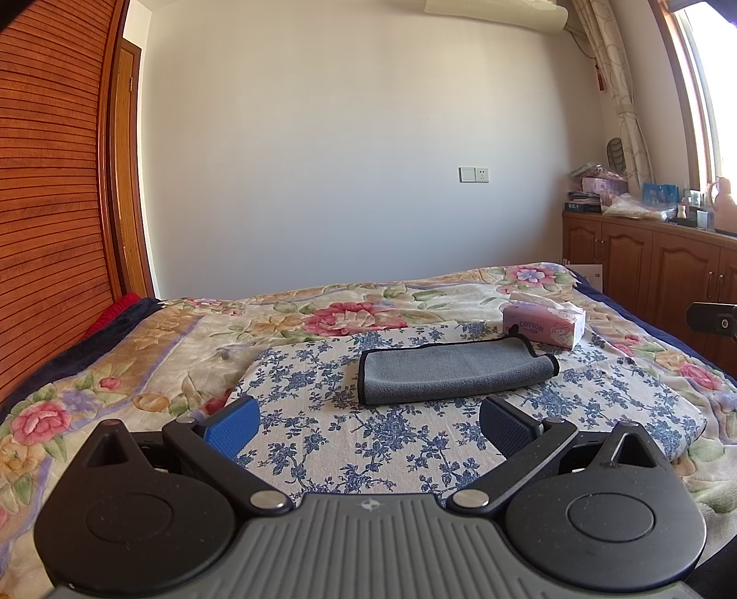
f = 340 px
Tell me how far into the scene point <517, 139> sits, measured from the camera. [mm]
1629 mm.
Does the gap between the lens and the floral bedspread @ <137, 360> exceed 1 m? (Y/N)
N.
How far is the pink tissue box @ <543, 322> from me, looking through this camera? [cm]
57.4 cm.
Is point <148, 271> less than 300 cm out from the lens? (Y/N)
Y.
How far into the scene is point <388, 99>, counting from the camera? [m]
1.542 m.
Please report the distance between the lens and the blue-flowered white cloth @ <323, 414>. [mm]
437 mm.
